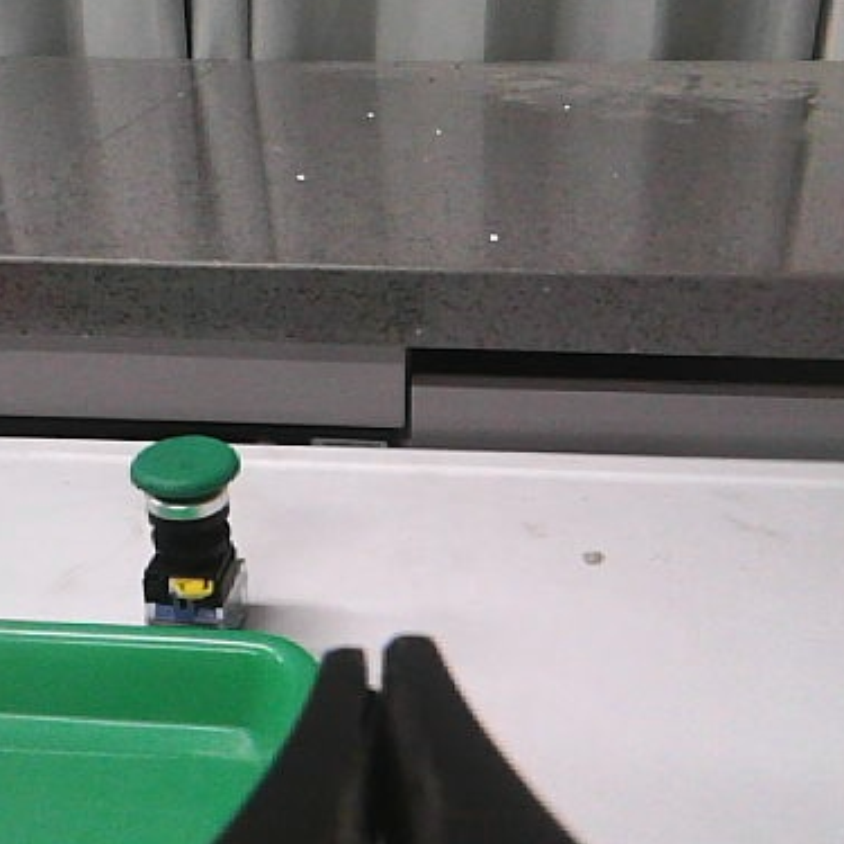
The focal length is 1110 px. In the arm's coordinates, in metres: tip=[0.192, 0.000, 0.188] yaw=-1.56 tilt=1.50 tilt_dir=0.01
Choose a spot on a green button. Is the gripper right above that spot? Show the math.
Green button: at (187, 467)
Spot straight below the gripper: below the picture
Gap right in the picture ≈ -0.068 m
Gap up in the picture ≈ 0.253 m
Picture right, in the arm's axes = (cos(yaw), sin(yaw)) = (cos(-1.56), sin(-1.56)) = (0.011, -1.000)
Picture up, in the arm's axes = (-sin(yaw), cos(yaw)) = (1.000, 0.011)
Move = gap right × picture right + gap up × picture up = -0.068 × (0.011, -1.000) + 0.253 × (1.000, 0.011) = (0.252, 0.071) m
Target = tip + move = (0.192, 0.000) + (0.252, 0.071) = (0.444, 0.071) m
Distance to move = √(0.252² + 0.071²) = 0.262 m
Lined up (within 0.02 m)? 0.262 ≥ 0.02, so no
